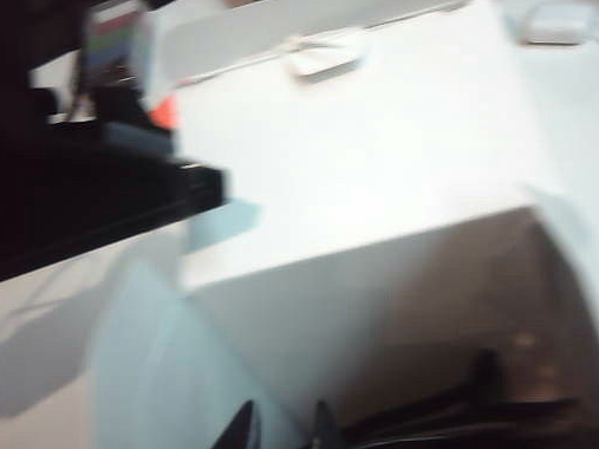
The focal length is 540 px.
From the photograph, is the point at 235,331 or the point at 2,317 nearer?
the point at 235,331

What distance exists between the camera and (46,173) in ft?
0.557

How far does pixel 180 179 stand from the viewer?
0.164 meters

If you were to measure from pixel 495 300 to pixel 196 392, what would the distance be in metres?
0.109

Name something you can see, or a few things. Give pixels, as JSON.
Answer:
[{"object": "mask", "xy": [457, 425]}]

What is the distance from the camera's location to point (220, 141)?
20.5 centimetres

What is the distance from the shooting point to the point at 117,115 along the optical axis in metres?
0.212

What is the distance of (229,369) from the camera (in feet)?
0.661

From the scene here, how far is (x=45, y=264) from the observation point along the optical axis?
0.170 metres

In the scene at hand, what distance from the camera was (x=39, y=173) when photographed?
0.170 meters

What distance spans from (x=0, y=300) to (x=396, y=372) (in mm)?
377

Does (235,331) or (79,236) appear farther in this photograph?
(235,331)

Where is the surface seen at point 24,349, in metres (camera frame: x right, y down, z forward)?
(-0.207, 0.094, 0.426)

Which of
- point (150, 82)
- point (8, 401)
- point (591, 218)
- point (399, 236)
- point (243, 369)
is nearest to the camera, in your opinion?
point (399, 236)

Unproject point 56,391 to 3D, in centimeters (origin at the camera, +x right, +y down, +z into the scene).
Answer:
(-16.7, 11.5, 38.9)

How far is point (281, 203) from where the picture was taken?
185 mm

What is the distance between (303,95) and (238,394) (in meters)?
0.115

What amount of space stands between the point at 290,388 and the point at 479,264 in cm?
10.0
